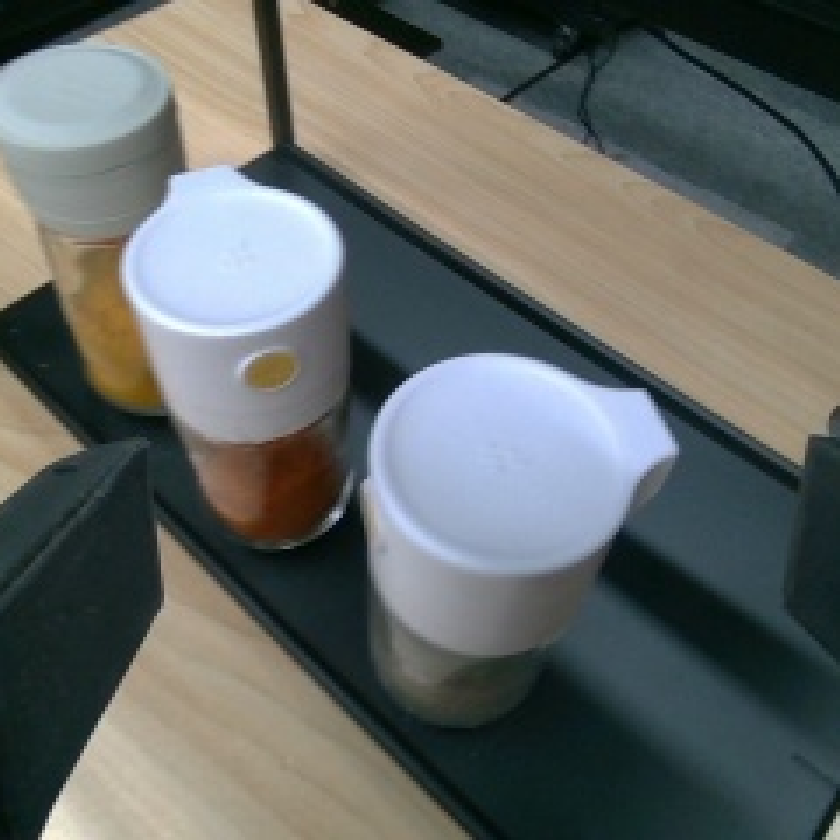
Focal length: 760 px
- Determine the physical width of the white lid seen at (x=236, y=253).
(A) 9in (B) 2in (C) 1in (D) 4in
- B
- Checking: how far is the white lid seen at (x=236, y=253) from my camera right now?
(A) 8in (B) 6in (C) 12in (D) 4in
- A
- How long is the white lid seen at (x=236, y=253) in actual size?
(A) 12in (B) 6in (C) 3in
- C
